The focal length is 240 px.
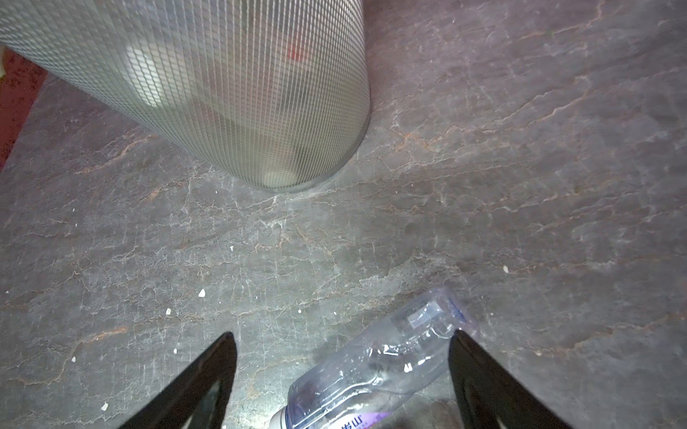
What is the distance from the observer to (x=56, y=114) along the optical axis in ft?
1.542

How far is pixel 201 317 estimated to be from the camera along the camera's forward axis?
0.914 feet

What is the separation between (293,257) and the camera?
0.895ft

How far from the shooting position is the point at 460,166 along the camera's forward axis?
257 millimetres

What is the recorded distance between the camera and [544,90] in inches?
10.13

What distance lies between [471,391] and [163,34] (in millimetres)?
184

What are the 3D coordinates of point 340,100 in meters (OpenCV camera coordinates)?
(0.001, -0.090, 0.214)

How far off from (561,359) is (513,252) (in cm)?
8.3

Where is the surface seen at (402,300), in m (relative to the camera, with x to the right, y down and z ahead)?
(0.061, 0.083, 0.234)

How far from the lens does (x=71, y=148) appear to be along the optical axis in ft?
1.406

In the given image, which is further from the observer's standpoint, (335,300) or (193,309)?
(193,309)

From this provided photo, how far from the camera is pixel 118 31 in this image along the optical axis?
10.6cm

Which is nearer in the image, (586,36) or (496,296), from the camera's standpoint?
(496,296)

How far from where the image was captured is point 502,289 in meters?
0.217

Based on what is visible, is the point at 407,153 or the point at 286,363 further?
the point at 407,153

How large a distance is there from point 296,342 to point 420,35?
0.379 metres

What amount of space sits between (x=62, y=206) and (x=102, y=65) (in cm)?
43.3
